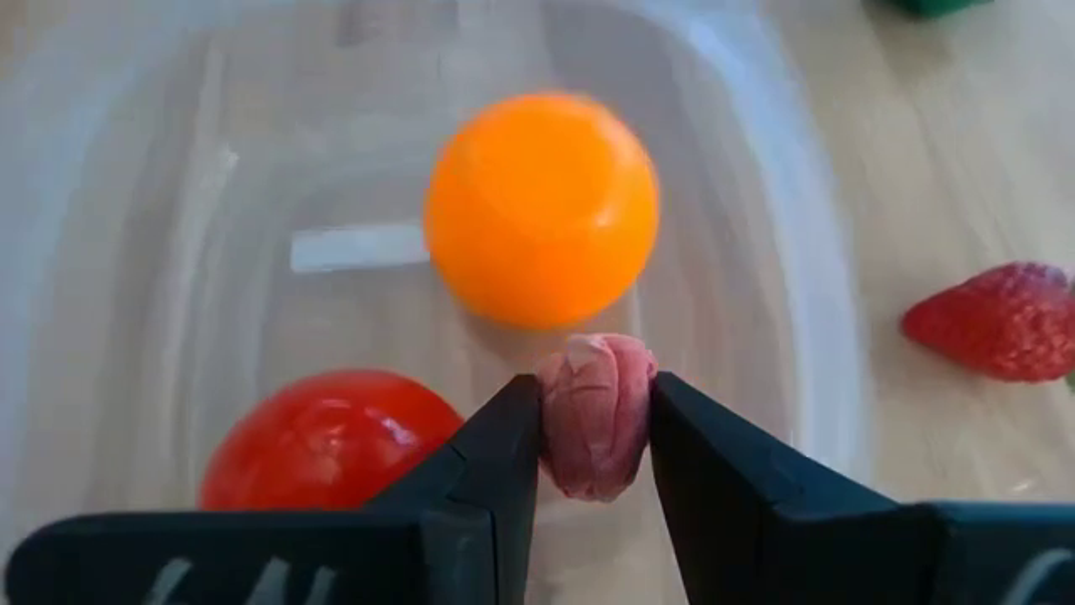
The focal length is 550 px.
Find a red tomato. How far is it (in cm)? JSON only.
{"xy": [333, 437], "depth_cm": 9.8}
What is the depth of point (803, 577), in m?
0.052
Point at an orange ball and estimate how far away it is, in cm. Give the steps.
Position in the image: (543, 210)
Opposite edges: (541, 94), (541, 328)
Span in pixels = 328 - 94 = 234 px
Actual span: about 5.3 cm
Depth = focal length * actual span / span in pixels = 550 * 5.3 / 234 = 12.5 cm
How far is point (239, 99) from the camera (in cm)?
18.3
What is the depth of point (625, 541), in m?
0.135
